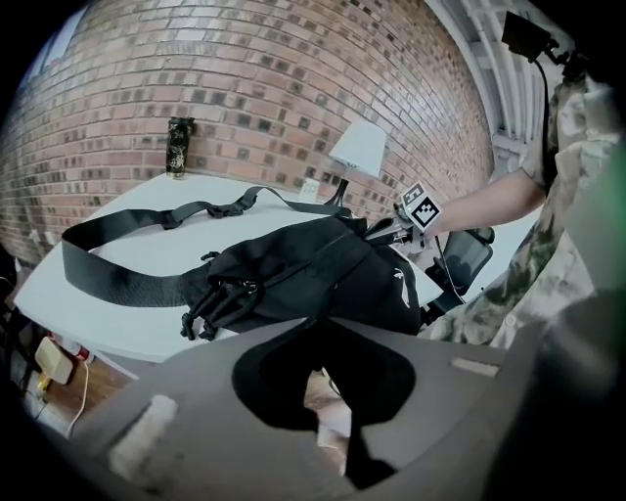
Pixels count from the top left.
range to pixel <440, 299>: 914 millimetres
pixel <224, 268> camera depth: 122 millimetres
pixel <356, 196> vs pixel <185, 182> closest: Pixel <185, 182>
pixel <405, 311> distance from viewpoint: 166 millimetres
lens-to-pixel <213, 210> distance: 241 millimetres
